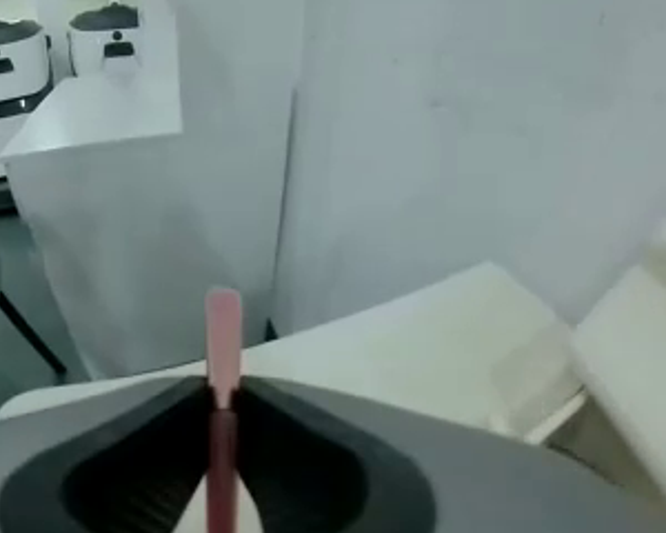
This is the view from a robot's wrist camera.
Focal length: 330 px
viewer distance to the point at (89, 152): 18.3 inches
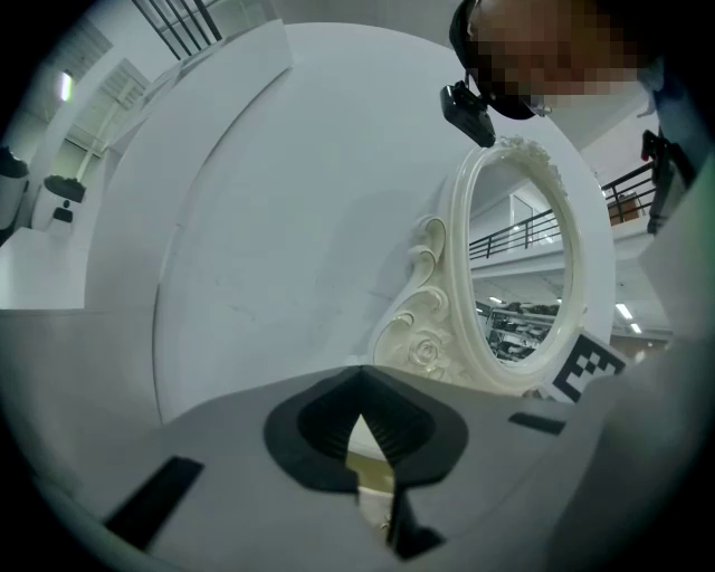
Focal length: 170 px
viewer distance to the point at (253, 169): 13.9 inches
